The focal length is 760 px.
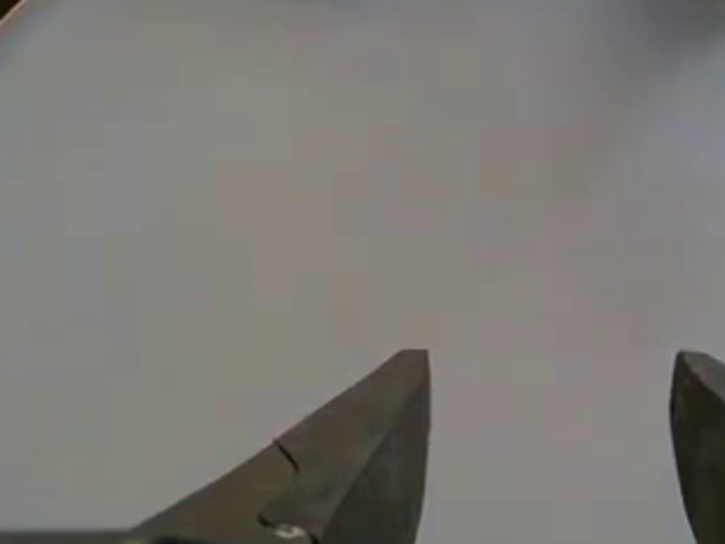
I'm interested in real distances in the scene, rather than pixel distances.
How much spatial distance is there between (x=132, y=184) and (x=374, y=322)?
0.416 feet

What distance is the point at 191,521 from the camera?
0.065m

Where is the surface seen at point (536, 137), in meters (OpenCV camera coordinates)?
(0.080, -0.062, 0.341)

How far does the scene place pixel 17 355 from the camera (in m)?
0.297

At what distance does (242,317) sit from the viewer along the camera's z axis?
298 millimetres

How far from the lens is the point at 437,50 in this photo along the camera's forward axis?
38.1 centimetres

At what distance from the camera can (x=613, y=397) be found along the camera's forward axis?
26.4cm

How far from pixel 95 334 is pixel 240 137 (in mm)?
109

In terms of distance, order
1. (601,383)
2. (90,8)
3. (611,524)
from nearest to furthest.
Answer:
(611,524)
(601,383)
(90,8)

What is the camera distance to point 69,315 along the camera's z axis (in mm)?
306

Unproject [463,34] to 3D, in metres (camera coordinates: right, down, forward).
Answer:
(0.053, -0.123, 0.387)

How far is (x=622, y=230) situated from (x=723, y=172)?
0.062m

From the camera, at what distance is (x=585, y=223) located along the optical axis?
0.310 meters

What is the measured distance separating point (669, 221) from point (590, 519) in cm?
13.5

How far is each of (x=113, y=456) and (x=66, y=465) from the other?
1.5 centimetres

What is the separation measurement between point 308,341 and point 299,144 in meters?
0.103

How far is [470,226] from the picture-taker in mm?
315

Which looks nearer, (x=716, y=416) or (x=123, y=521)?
(x=716, y=416)

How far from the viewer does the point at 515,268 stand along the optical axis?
0.300 metres

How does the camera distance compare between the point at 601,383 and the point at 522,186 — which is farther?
the point at 522,186

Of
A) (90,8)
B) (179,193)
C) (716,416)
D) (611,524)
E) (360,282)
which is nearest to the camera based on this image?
(716,416)

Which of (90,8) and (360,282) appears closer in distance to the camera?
(360,282)

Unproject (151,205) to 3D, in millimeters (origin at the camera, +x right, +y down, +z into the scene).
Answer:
(-86, -28, 335)
